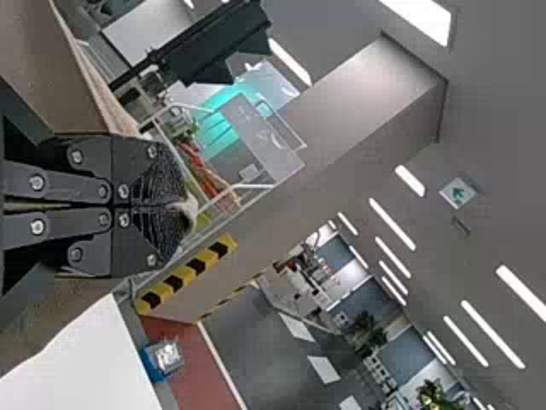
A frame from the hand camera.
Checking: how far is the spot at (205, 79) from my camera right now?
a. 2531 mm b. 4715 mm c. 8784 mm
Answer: a. 2531 mm
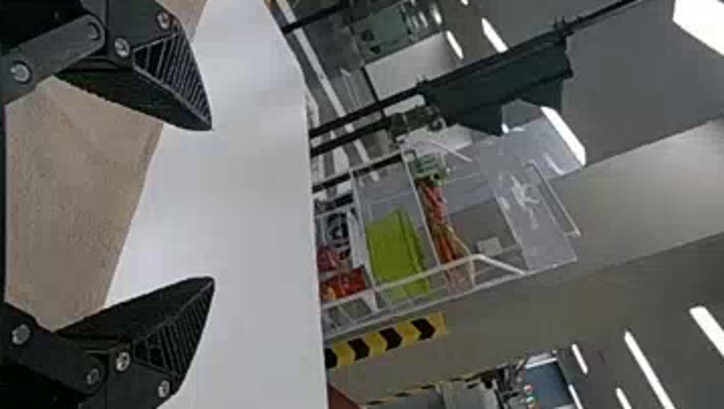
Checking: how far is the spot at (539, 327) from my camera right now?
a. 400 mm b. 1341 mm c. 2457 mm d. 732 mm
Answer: c. 2457 mm
